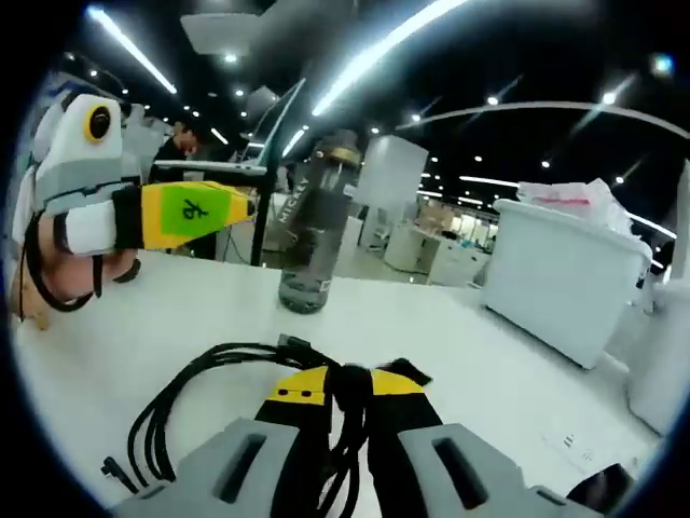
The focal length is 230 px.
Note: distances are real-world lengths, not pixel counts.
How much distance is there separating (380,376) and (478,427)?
0.515ft

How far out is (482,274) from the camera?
1782 mm

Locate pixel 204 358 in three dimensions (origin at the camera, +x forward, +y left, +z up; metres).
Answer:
(0.155, 0.133, -0.087)

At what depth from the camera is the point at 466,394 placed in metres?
0.199

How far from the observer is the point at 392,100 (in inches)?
129.76

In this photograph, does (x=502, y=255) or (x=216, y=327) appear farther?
(x=502, y=255)

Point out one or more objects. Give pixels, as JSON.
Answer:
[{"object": "white desk", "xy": [129, 345]}, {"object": "black cable", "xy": [163, 407]}, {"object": "large white bin", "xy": [566, 281]}]

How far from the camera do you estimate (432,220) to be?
154.86 inches

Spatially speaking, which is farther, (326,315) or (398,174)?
(398,174)

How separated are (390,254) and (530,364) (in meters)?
3.622

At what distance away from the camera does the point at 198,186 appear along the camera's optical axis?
2.77 inches

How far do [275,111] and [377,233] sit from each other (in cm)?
409.2

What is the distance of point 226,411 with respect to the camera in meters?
0.122

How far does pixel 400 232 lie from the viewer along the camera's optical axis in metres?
3.732

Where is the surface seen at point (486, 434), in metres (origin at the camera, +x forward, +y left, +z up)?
(0.139, -0.123, -0.163)

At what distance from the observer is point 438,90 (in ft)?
8.399

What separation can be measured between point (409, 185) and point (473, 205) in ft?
5.631

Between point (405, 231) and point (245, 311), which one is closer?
point (245, 311)
